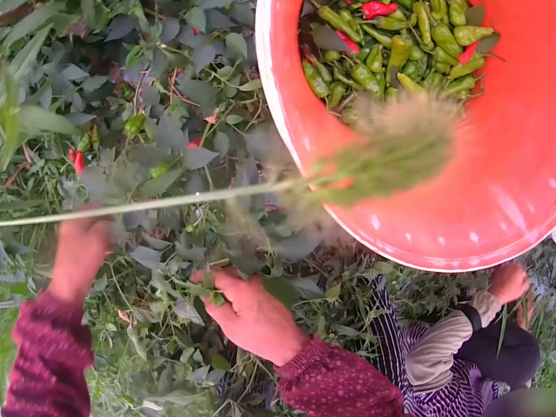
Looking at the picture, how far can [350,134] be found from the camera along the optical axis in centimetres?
35.4

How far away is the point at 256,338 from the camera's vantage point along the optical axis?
25.7cm

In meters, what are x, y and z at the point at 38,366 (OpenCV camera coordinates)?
(-0.231, 0.157, 0.172)

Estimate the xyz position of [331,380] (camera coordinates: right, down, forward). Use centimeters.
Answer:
(5.5, 16.1, 23.2)

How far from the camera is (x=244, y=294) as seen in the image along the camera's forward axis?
268 mm

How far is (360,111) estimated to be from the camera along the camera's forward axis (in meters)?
0.354

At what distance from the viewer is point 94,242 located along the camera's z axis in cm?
25.5

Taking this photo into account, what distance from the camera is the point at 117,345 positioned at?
52.3cm

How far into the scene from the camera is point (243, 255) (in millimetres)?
279

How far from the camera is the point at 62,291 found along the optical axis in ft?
0.713

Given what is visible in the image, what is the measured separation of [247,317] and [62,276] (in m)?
0.197

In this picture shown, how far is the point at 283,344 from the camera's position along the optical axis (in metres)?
0.256

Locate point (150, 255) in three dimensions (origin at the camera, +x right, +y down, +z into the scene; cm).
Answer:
(-16.5, 6.1, 34.1)
